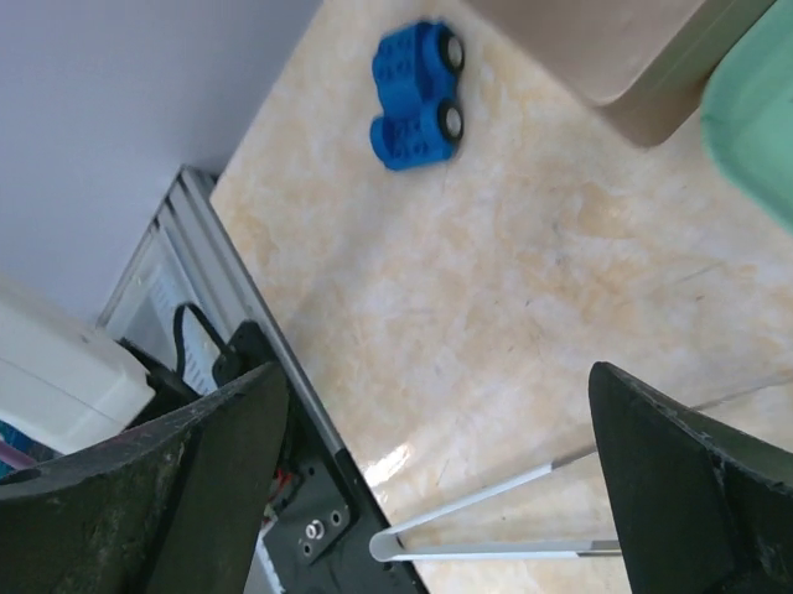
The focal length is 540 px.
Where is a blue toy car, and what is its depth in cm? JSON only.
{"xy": [418, 62], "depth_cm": 33.8}
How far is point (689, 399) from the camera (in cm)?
26.2
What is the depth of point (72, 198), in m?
0.518
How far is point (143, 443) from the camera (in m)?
0.088
